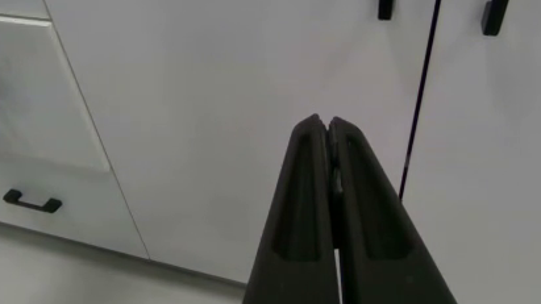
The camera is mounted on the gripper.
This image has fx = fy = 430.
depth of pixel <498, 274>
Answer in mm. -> 467 mm
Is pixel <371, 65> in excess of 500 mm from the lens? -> no
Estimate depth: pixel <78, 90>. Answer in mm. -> 504 mm
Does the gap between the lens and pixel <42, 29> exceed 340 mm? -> yes
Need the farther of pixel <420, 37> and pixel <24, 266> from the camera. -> pixel <24, 266>
